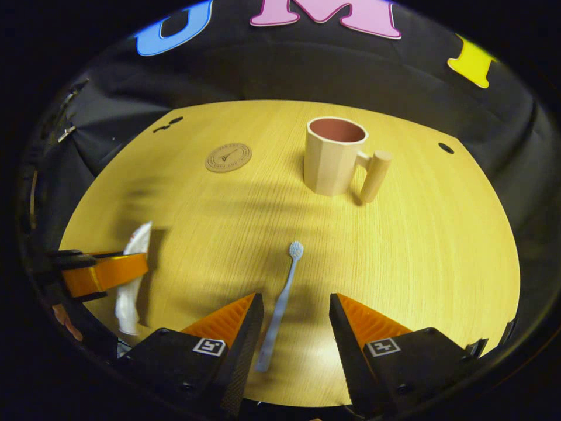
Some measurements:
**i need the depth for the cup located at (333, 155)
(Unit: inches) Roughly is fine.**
8

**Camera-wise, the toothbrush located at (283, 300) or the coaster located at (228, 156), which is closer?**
toothbrush

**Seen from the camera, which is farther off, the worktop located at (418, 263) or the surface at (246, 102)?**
surface at (246, 102)

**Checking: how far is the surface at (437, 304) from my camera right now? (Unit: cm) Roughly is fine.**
15

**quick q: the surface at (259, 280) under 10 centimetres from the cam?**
nope

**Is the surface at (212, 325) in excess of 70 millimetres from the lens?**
yep

